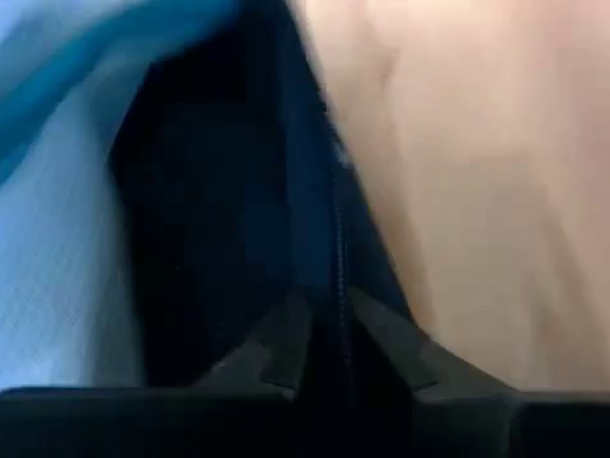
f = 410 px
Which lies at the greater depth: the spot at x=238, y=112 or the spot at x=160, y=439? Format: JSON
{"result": "spot at x=238, y=112"}

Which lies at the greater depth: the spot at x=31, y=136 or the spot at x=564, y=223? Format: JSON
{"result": "spot at x=564, y=223"}

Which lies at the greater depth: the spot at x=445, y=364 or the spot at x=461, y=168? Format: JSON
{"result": "spot at x=461, y=168"}

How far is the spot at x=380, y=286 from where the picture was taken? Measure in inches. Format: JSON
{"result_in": 5.1}

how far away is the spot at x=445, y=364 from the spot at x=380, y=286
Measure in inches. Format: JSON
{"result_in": 2.5}

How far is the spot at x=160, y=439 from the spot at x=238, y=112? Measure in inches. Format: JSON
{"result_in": 5.5}

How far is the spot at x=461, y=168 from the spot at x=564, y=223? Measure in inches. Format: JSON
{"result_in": 1.6}

